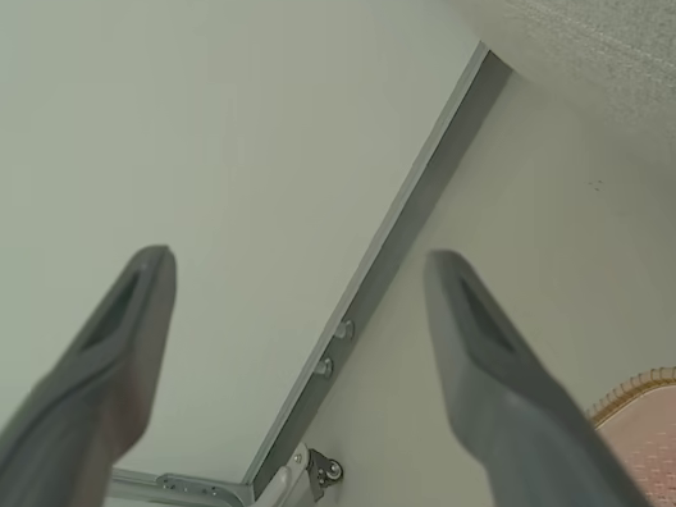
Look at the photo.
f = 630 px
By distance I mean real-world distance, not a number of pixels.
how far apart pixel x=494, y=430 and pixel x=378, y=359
About 0.961 m
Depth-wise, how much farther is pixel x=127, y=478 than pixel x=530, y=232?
About 0.314 m
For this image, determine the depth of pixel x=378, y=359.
About 1.032 m
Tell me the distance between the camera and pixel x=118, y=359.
About 0.085 m
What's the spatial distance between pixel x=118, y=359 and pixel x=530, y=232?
About 0.749 m
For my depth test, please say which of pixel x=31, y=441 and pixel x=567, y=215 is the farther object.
Pixel x=567, y=215
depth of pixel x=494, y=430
About 0.083 m
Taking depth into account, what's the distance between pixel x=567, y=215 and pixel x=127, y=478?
About 0.850 m
